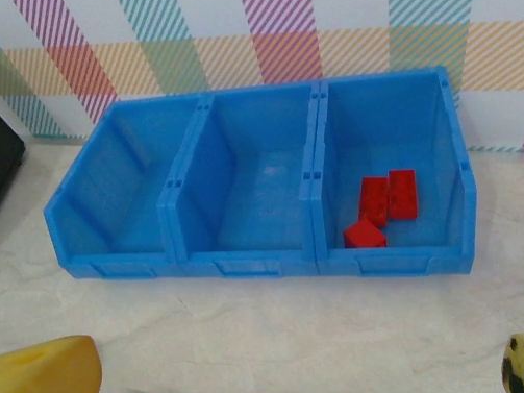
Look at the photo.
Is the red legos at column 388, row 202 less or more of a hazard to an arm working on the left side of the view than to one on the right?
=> Less.
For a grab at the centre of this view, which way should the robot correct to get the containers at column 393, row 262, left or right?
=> Right.
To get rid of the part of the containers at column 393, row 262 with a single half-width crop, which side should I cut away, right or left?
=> Right.
